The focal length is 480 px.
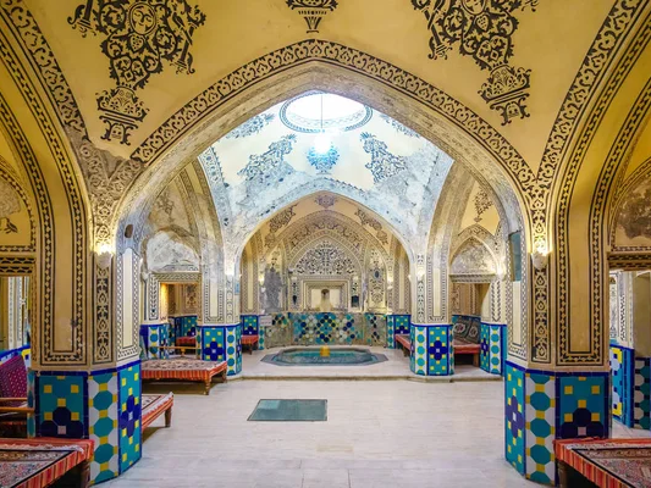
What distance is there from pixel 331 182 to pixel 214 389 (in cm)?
450

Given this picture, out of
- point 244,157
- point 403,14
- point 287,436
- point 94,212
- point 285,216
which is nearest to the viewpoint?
point 403,14

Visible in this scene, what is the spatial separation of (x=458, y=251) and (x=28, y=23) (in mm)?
8229

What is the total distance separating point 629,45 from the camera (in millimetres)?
3518

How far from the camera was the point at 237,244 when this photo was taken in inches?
376

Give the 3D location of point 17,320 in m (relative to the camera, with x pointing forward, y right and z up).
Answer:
(8.00, -5.06, -1.26)

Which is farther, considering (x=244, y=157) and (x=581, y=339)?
(x=244, y=157)

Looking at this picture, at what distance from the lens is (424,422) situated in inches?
251

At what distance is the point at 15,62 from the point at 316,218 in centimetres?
975

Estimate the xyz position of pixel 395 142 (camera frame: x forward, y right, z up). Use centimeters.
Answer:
(833, 120, 176)

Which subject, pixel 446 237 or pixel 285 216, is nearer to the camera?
pixel 446 237

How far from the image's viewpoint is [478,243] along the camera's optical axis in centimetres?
974

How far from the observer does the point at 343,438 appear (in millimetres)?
5670

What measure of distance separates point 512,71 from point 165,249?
7666mm

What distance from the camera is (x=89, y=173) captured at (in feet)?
14.5

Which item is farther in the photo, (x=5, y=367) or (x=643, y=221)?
(x=5, y=367)

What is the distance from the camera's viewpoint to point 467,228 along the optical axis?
935cm

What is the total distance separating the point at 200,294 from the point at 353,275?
18.2 ft

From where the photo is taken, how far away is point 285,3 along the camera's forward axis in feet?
12.4

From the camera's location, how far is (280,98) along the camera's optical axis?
4829 mm

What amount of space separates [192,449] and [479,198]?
6.05 metres

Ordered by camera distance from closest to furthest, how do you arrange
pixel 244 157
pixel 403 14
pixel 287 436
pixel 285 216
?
pixel 403 14
pixel 287 436
pixel 244 157
pixel 285 216

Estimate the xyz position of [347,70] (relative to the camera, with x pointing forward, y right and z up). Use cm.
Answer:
(431, 20, 155)
